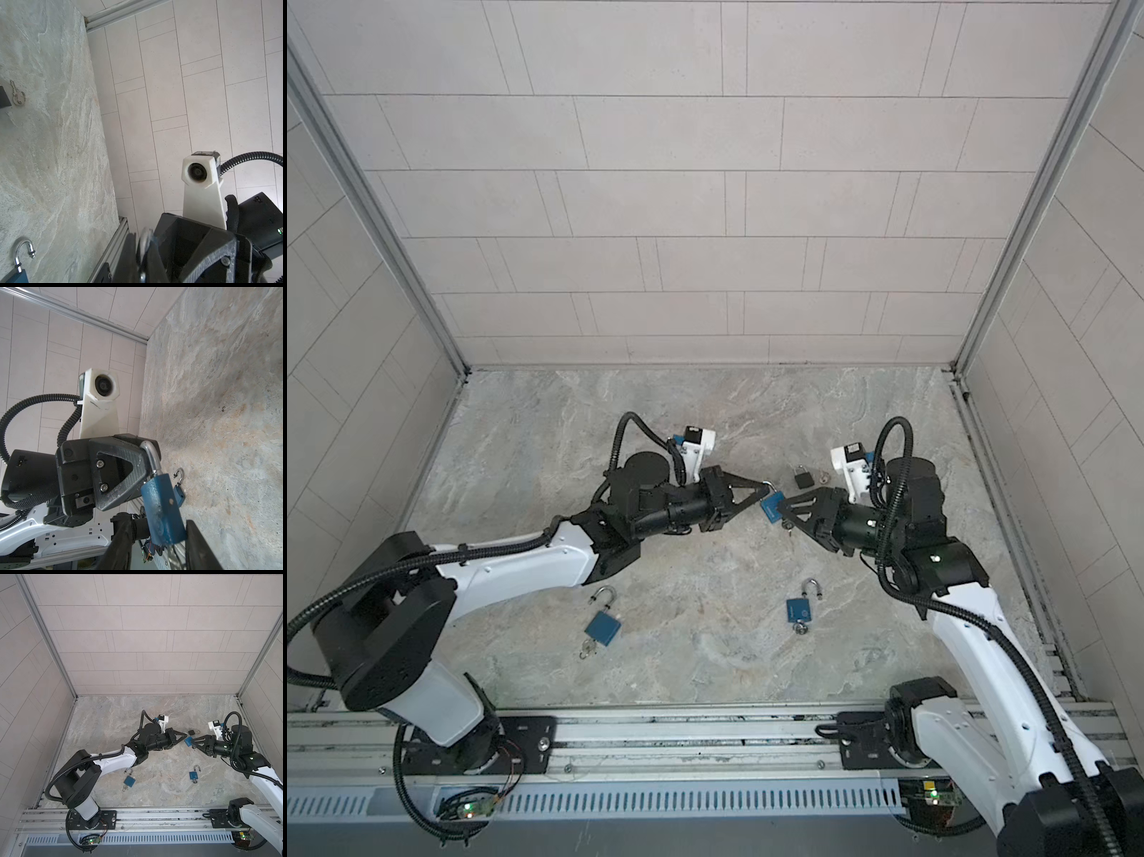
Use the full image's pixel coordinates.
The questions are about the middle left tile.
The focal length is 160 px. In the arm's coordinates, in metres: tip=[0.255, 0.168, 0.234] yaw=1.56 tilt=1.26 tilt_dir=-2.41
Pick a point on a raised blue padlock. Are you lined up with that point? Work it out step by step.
Raised blue padlock: pixel (163, 507)
Where the gripper would land if lowered straight down: (164, 529)
Error right in the image: about 0.003 m
Error up in the image: about 0.012 m
Image right, in the arm's axes = (cos(yaw), sin(yaw)) = (cos(1.56), sin(1.56)) = (0.011, 1.000)
Image up, in the arm's axes = (-sin(yaw), cos(yaw)) = (-1.000, 0.011)
Move = error right * image right + error up * image up = 0.003 * (0.011, 1.000) + 0.012 * (-1.000, 0.011) = (-0.012, 0.003) m
New position = tip + move = (0.255, 0.168) + (-0.012, 0.003) = (0.243, 0.171) m
Distance to move = sqrt((-0.012)^2 + 0.003^2) = 0.012 m
Lined up (within 0.02 m)? 0.012 < 0.02, so yes
